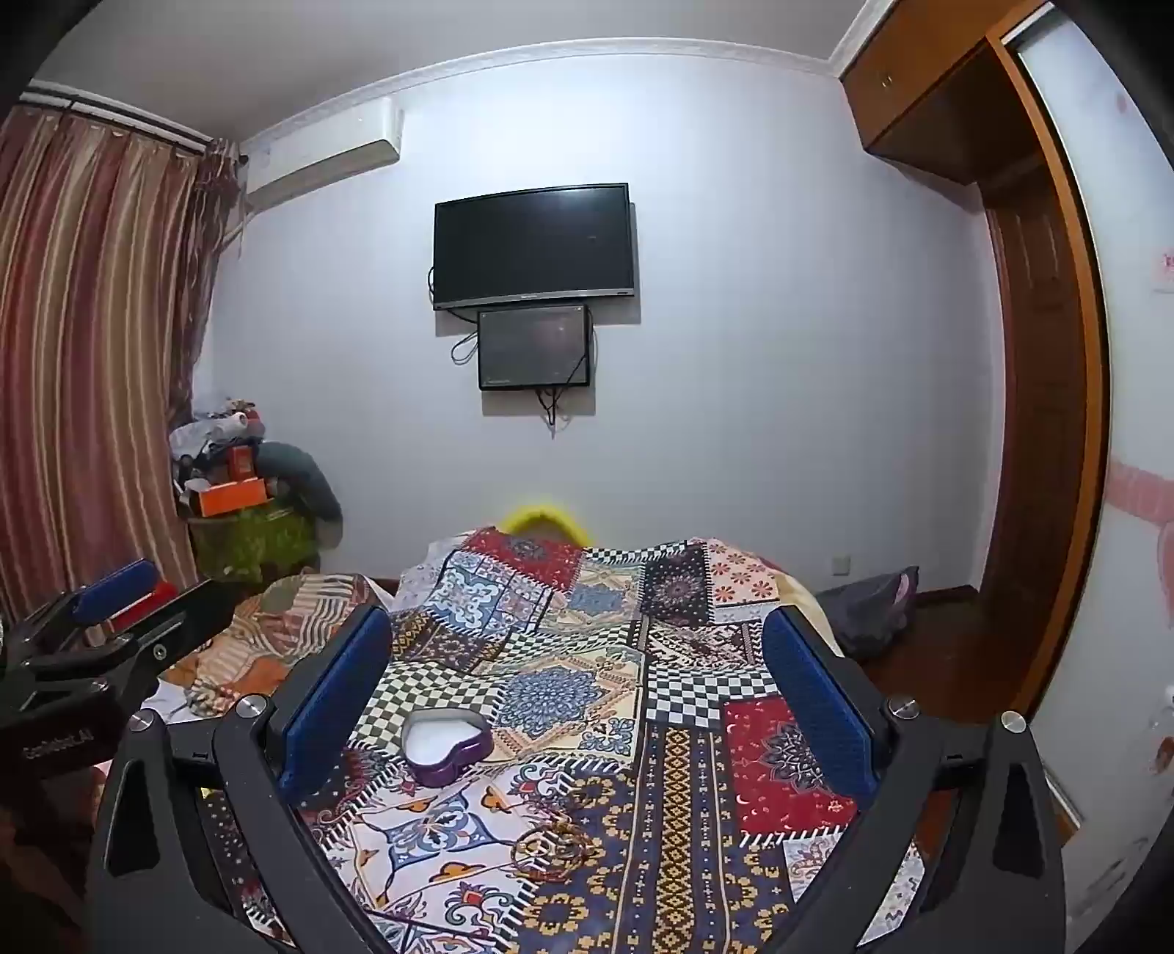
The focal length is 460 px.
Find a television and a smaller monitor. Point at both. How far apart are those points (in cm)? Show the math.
Television: at (536, 243), depth ≈ 144.0 cm
Smaller monitor: at (540, 346), depth ≈ 150.6 cm
Gap across the image ≈ 37.8 cm
Depth gap = 150.6 - 144.0 = 6.6 cm
Total distance = √(gap across the image² + depth gap²) = √(37.8² + 6.6²) = 38.4 cm
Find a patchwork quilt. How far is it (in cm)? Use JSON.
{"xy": [617, 677], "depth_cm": 51.3}
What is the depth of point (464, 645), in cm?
68.5
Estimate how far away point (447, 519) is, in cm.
175.5
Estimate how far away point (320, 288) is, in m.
1.61
